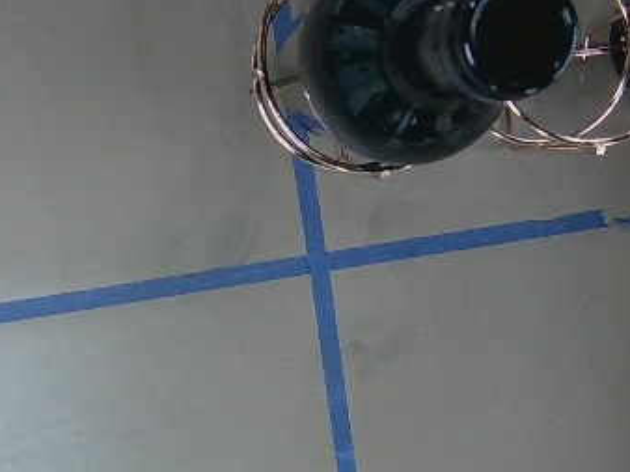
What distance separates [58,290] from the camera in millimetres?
431

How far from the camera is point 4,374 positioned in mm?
432

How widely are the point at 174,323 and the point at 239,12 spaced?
159 mm

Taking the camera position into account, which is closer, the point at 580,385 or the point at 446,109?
the point at 446,109

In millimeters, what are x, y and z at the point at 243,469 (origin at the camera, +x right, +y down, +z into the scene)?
(-38, 122, 448)

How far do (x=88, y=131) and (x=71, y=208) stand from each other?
39mm

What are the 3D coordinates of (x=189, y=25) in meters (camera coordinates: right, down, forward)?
(-0.062, -0.103, 0.425)

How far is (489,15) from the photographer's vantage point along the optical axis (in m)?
0.19

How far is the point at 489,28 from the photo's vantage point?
7.41 inches

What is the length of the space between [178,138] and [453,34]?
0.26 metres

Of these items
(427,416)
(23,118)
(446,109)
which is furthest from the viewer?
(427,416)

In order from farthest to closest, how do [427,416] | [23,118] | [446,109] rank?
[427,416]
[23,118]
[446,109]

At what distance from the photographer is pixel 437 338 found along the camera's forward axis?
452mm

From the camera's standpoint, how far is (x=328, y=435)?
451 mm

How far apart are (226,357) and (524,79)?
283 millimetres

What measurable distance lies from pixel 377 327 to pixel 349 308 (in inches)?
0.71

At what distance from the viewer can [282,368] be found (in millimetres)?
445

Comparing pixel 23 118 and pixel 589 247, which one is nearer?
pixel 23 118

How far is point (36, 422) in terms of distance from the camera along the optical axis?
436mm

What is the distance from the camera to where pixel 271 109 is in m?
0.39

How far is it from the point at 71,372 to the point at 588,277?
0.27 meters

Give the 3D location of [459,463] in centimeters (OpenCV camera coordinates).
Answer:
(7.8, 12.2, 45.9)
